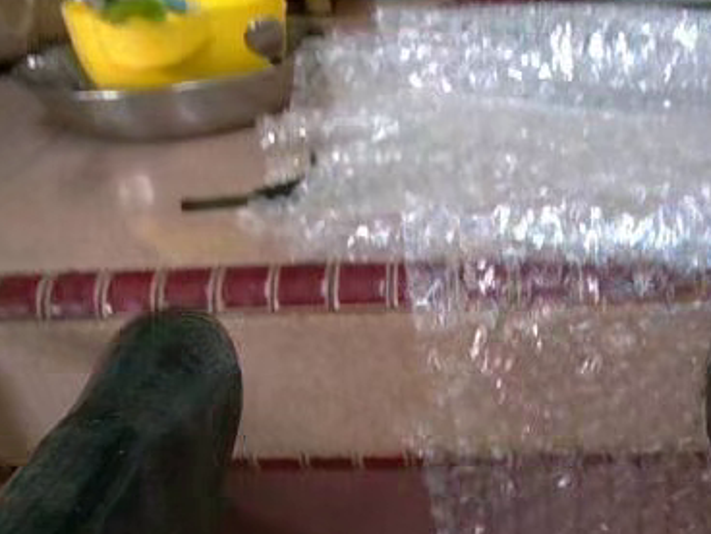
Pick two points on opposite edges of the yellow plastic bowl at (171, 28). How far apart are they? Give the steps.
Real size ≈ 10.1 cm
Edges: (73, 44), (285, 11)
Size in pixels = sqrt((285 - 73)^2 + (44 - 11)^2) = 215 px
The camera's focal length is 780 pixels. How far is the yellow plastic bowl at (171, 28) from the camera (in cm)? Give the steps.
Depth = focal length * real size / size in pixels = 780 * 10.1 / 215 = 36.6 cm
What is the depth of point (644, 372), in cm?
24.3
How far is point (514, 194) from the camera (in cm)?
24.6
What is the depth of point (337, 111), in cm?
31.0
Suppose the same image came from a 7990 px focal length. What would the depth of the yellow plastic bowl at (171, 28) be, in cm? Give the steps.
Depth = focal length * real size / size in pixels = 7990 * 10.1 / 215 = 375.3 cm
